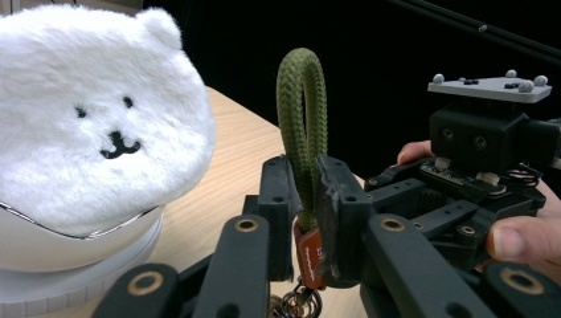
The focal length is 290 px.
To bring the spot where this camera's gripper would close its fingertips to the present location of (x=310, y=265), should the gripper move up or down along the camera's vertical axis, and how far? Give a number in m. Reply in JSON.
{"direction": "down", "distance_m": 0.038}

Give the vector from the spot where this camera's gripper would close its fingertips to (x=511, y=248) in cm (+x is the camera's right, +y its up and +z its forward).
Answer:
(9.4, -3.2, 1.4)

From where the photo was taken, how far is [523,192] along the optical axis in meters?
0.157

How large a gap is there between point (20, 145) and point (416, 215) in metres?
0.228

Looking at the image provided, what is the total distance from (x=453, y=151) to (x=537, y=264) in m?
0.070

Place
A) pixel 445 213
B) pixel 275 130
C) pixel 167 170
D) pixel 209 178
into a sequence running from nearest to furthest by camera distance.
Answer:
1. pixel 445 213
2. pixel 167 170
3. pixel 209 178
4. pixel 275 130

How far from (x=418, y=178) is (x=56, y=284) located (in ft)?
0.809

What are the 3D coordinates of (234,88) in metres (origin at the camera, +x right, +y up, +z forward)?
(-0.204, 0.318, 1.286)

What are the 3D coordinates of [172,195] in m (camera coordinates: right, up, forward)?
(-0.075, -0.025, 0.200)

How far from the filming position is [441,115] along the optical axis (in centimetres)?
17.3

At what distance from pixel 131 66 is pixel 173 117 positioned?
0.041m

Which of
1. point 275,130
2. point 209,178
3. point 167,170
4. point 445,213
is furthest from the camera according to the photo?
point 275,130

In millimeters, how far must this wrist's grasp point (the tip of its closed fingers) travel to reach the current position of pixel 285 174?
19

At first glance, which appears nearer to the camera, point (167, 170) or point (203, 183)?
point (167, 170)

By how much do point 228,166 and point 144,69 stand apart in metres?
0.236

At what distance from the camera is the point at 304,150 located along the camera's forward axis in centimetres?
11.2

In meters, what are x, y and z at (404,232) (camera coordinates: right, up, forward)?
(0.029, -0.017, 0.068)

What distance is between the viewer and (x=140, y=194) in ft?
0.601

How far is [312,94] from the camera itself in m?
0.116

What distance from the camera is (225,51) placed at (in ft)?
4.140

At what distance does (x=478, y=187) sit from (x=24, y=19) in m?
0.251

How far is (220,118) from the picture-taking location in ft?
1.751

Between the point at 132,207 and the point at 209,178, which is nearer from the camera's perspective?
the point at 132,207

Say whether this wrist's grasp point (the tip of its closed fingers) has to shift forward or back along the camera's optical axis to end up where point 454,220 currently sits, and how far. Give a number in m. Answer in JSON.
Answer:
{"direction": "forward", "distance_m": 0.026}

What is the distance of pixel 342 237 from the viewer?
78 millimetres

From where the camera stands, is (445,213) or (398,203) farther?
(398,203)

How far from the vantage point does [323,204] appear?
90mm
